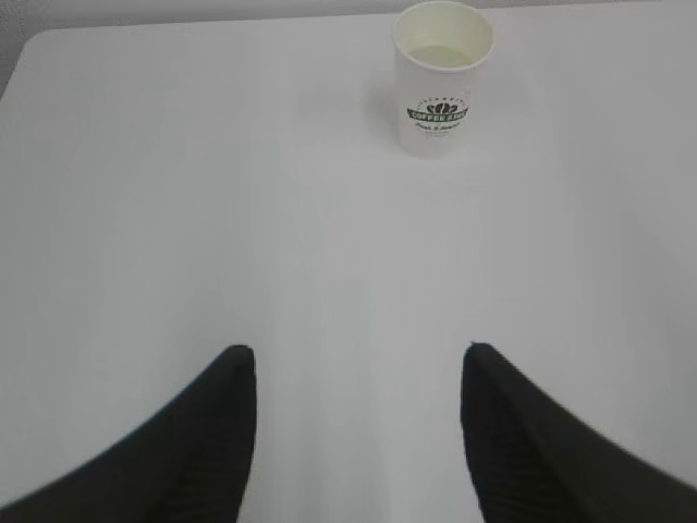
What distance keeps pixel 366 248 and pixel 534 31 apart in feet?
1.173

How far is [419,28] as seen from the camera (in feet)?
1.529

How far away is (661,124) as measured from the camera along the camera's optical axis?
534 millimetres

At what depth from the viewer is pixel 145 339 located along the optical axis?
410mm

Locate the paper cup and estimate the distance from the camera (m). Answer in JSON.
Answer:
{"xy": [441, 76], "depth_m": 0.418}

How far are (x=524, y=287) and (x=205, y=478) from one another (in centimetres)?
38.7

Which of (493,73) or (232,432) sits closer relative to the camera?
(232,432)

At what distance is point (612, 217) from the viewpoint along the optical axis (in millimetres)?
472

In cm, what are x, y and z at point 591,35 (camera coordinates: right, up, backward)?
(27.6, 23.6, -61.3)

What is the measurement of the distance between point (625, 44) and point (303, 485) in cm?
56.9

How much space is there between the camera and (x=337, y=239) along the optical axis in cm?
46.1

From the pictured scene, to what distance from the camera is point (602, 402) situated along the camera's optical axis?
381 millimetres

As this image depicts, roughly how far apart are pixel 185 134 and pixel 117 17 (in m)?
0.220

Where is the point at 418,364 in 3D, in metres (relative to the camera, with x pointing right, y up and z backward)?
(0.052, -0.089, -0.397)

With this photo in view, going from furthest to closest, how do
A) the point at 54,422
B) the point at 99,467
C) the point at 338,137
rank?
the point at 338,137 > the point at 54,422 > the point at 99,467

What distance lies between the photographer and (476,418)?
106 mm

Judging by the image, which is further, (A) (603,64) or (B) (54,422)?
(A) (603,64)

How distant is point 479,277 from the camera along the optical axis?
43.8 cm
